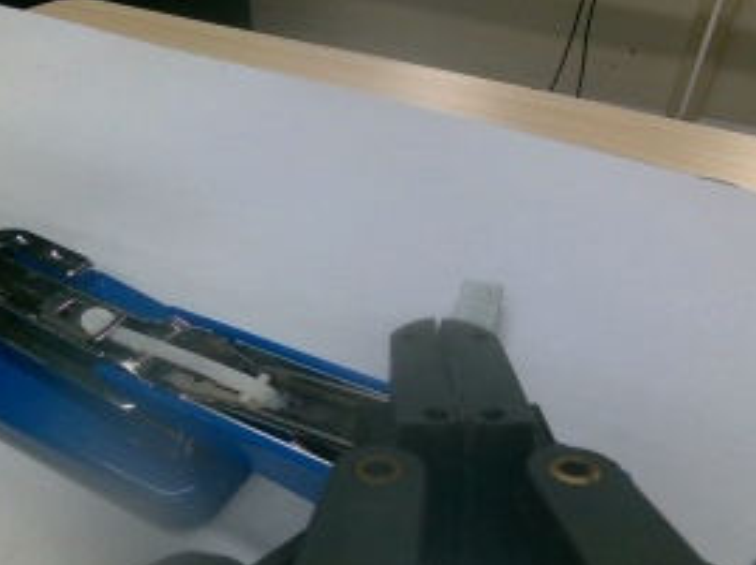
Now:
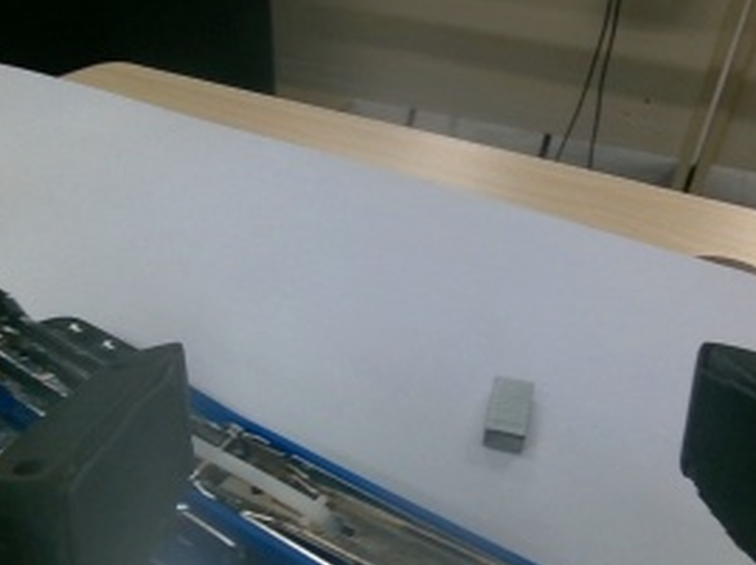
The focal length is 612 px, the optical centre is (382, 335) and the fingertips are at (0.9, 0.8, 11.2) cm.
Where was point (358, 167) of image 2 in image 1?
[335, 89]
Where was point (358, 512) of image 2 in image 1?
[306, 388]
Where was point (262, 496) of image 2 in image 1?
[205, 382]
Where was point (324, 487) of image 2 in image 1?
[272, 368]
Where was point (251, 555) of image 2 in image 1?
[199, 449]
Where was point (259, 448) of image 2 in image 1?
[206, 339]
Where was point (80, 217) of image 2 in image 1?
[33, 139]
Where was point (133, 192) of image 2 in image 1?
[91, 115]
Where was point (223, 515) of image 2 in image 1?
[166, 403]
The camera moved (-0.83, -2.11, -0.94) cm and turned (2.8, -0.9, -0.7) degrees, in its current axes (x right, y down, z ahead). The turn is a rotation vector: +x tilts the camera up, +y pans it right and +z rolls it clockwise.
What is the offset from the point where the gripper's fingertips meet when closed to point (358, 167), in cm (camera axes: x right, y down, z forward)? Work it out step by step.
In image 1: (335, 89)
Lens distortion: small
Without the rotation = (335, 89) rotated by (-2.8, 0.9, 0.7) degrees = (348, 123)
Disparity in y = 123 - 167 = -44 px
Pixels from centre = 123 - 335 = -212 px
Depth = (focal length * move down - pixels from centre * move ahead) / disparity = (612 * (-2.11) - (-212) * (-0.94)) / (-44) = (-1291.32 - 199.28) / (-44) = -1490.6 / (-44) = 33.9 cm
Right of the camera = (x - centre x) * depth / focal length = (358 - 382) * 33.9 / 612 = -1.3 cm
Down from the camera = (y - centre y) * depth / focal length = (167 - 335) * 33.9 / 612 = -9.3 cm
Offset = (right, down, depth) - fingertips = (-1.3, -9.3, 33.9) - (0.9, 0.8, 11.2) = (-2.2, -10.1, 22.7) cm
Would closing now pinch that exact spot? no
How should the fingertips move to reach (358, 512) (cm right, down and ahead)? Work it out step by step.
In image 1: (306, 388)
Lens distortion: small
Without the rotation = (306, 388) rotated by (-2.8, 0.9, 0.7) degrees = (315, 417)
Disparity in y = 417 - 512 = -95 px
Pixels from centre = 417 - 335 = 82 px
Depth = (focal length * move down - pixels from centre * move ahead) / disparity = (612 * (-2.11) - 82 * (-0.94)) / (-95) = (-1291.32 - (-77.08)) / (-95) = -1214.24 / (-95) = 12.8 cm
Right of the camera = (x - centre x) * depth / focal length = (358 - 382) * 12.8 / 612 = -0.5 cm
Down from the camera = (y - centre y) * depth / focal length = (512 - 335) * 12.8 / 612 = 3.7 cm
Offset = (right, down, depth) - fingertips = (-0.5, 3.7, 12.8) - (0.9, 0.8, 11.2) = (-1.4, 2.9, 1.6) cm
Would closing now pinch that exact spot? no
